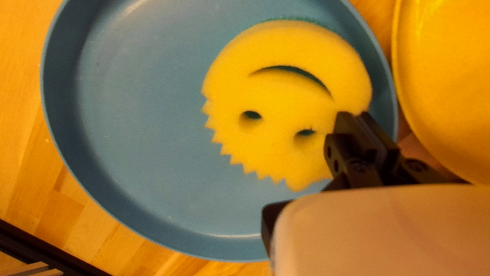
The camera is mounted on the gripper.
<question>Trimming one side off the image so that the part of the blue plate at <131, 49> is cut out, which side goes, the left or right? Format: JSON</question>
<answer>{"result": "left"}</answer>
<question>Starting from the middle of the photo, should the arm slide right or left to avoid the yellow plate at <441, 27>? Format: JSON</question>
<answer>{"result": "left"}</answer>
